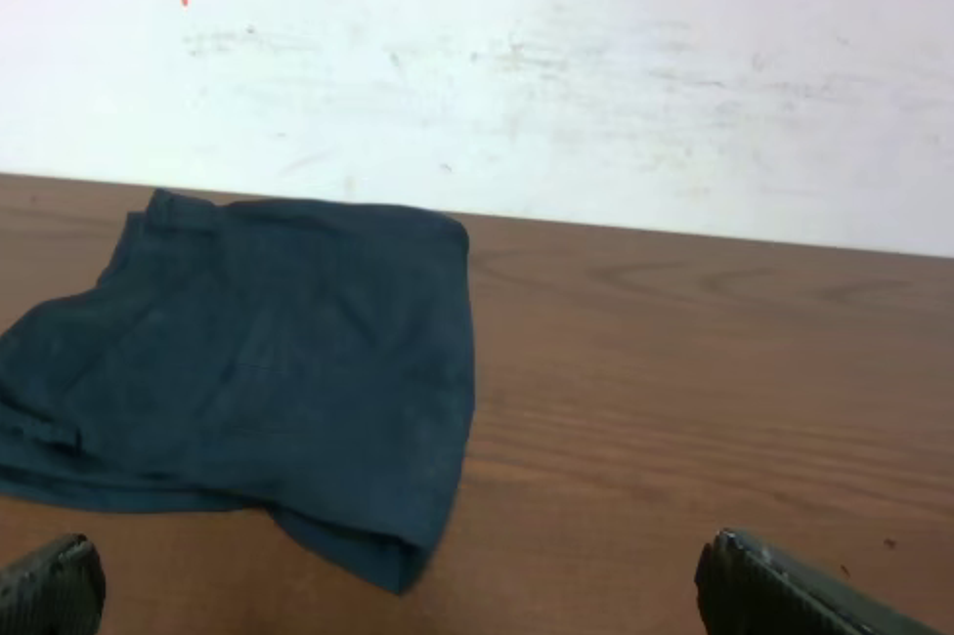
The breadth of the garment at pixel (x=245, y=380) is about 8.8 inches.
The scene depth at the garment at pixel (x=245, y=380) is 13.0 inches.
